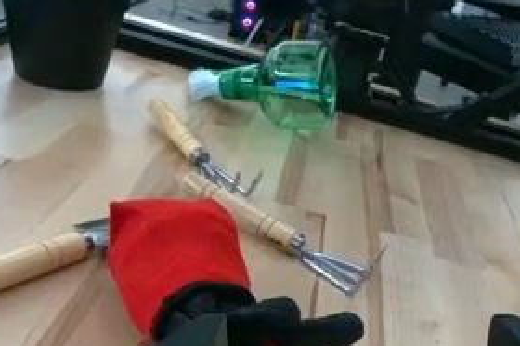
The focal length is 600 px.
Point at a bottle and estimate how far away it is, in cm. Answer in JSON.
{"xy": [290, 82], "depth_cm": 56.6}
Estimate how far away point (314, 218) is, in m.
0.448
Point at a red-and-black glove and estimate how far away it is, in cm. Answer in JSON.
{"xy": [175, 257], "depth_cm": 30.0}
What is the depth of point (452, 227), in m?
0.488
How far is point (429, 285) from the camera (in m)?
0.406
